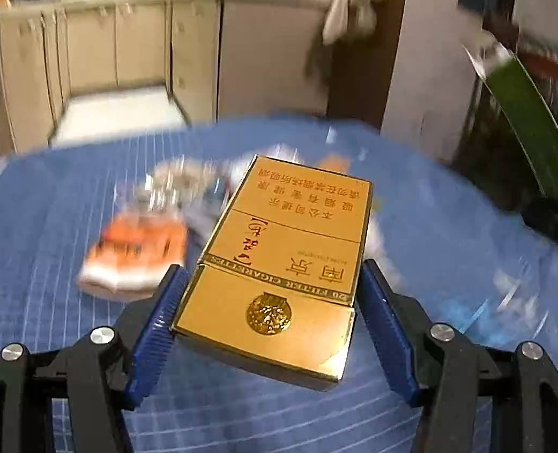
> From the camera, how far is the blue table at x=28, y=292 in mm?
About 224 mm.
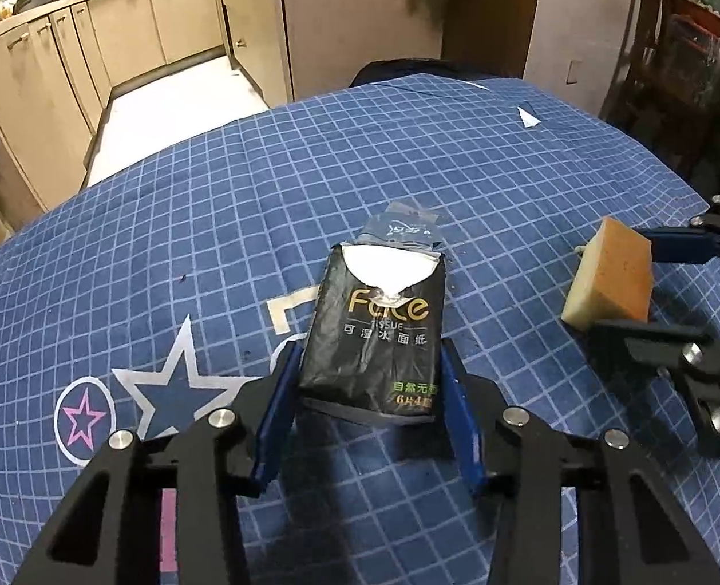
> From the camera, how far is the blue checked tablecloth at x=194, y=232 in mm?
About 169 mm.
